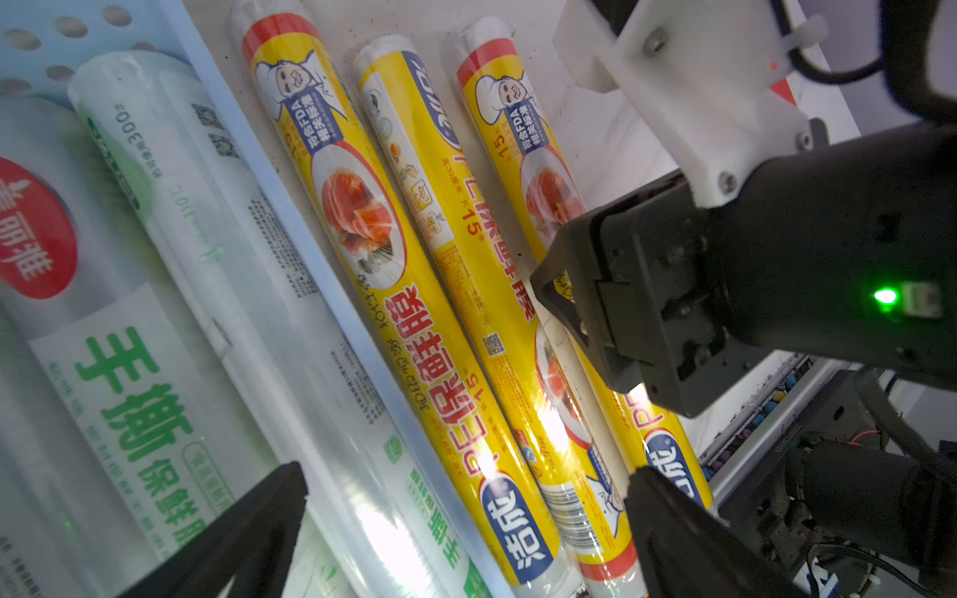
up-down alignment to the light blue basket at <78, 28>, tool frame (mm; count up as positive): 114
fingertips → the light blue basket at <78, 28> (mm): 205
